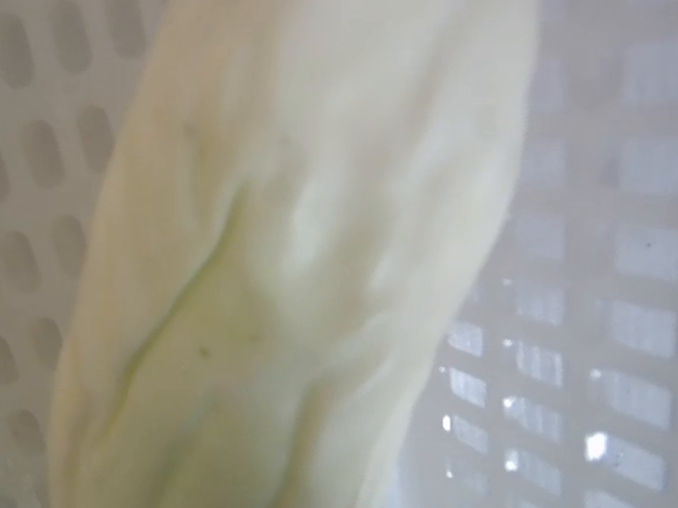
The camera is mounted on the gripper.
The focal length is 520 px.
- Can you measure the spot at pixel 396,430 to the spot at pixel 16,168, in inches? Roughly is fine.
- 3 in
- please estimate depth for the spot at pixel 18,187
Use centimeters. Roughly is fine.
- 8 cm
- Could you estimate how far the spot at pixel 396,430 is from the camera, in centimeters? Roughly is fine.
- 7 cm
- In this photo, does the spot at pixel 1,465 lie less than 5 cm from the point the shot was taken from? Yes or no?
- no
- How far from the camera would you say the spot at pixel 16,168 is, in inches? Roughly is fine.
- 3 in
